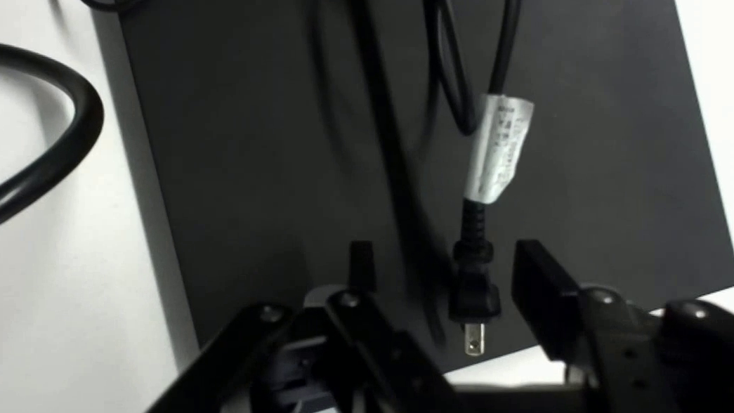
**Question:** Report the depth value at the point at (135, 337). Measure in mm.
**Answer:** Close to 196 millimeters.

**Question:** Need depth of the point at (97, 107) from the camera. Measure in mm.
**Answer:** Its depth is about 158 millimeters.

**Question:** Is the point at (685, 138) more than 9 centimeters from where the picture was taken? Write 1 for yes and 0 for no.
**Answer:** 1

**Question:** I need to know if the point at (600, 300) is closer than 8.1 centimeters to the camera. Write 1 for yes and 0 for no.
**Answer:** 0

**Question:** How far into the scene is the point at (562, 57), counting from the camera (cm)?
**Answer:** Approximately 22 centimeters.

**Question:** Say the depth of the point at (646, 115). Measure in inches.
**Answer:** It's roughly 9 inches from the lens.

